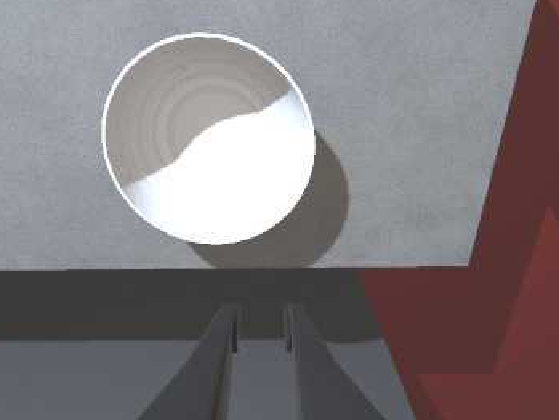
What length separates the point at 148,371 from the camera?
0.753 m

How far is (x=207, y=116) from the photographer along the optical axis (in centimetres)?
38.8

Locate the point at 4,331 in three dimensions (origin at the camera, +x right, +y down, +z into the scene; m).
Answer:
(-0.641, 0.280, 0.851)

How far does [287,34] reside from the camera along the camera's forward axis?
365 mm

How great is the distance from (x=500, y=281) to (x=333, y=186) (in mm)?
1060

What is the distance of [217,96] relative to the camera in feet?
1.249

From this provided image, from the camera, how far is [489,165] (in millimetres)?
424

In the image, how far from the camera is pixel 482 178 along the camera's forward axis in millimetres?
430

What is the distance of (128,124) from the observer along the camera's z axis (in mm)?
361

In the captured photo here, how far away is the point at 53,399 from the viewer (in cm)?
68.5

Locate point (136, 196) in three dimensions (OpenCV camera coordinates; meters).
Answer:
(-0.141, -0.013, 0.372)

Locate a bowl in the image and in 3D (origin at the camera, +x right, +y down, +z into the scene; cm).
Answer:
(209, 138), at (-7.4, -7.3, 39.7)
